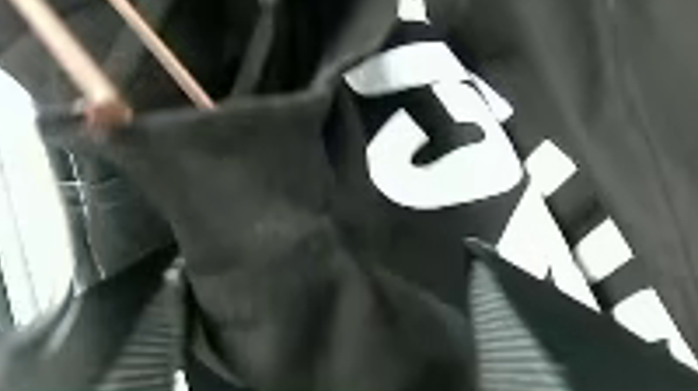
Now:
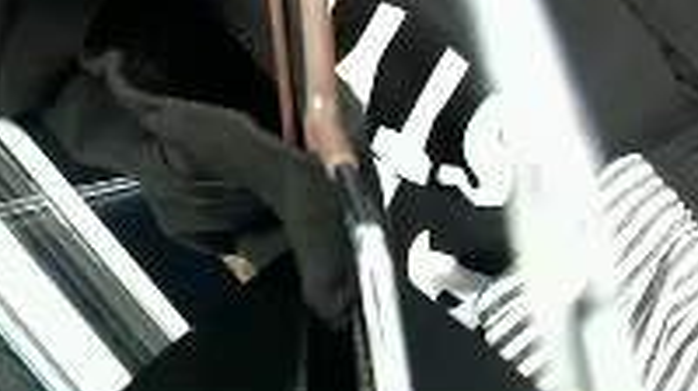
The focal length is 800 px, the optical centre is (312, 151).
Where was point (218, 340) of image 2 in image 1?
on the gripper
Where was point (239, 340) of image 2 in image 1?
on the gripper
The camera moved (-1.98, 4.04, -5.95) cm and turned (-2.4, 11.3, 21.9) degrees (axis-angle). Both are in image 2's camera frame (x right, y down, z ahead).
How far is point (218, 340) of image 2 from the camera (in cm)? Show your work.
In image 1: it moves with the camera, so can't triangulate
Depth ≈ 13.9 cm
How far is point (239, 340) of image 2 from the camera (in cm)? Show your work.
In image 1: it moves with the camera, so can't triangulate
Depth ≈ 13.9 cm
